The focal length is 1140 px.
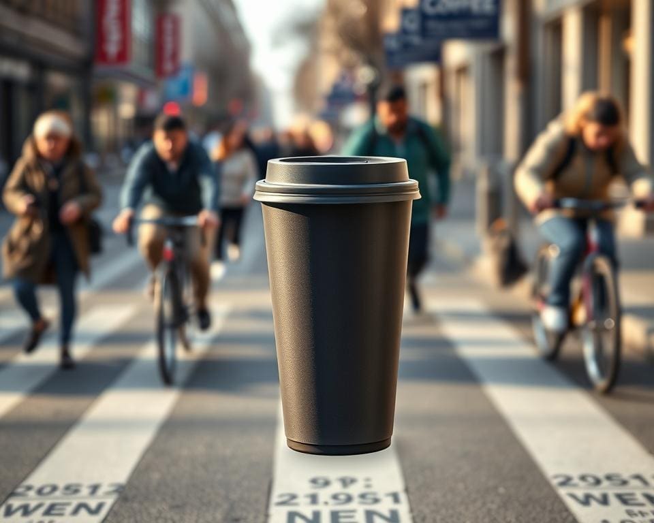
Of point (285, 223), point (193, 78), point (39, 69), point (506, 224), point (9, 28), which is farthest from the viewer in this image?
point (193, 78)

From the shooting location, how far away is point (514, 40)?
43.5 ft

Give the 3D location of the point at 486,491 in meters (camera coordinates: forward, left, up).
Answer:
(4.64, -0.65, -0.93)

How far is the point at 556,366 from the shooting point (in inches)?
293

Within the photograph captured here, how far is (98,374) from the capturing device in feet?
23.9

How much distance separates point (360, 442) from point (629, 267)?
8.04 m

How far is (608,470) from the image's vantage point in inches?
193

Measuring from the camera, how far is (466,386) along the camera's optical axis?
269 inches

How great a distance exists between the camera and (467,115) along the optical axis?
34094mm

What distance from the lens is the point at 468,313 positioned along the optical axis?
9852 millimetres

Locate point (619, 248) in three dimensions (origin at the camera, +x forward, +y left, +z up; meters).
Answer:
(13.81, -3.54, 0.16)

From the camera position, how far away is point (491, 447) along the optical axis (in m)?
5.36

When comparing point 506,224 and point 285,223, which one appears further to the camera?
point 506,224

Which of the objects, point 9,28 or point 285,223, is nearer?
point 285,223

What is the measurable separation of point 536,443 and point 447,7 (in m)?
10.9

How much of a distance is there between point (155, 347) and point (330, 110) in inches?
1761

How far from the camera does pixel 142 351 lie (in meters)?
8.16

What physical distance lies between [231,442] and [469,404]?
1497 millimetres

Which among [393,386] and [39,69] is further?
[39,69]

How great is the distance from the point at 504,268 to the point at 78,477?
23.4ft

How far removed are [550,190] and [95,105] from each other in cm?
4503

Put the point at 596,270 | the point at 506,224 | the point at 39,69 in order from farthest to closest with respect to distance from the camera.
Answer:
the point at 39,69, the point at 506,224, the point at 596,270

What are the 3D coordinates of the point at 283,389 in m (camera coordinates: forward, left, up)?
(4.26, 0.16, -0.48)
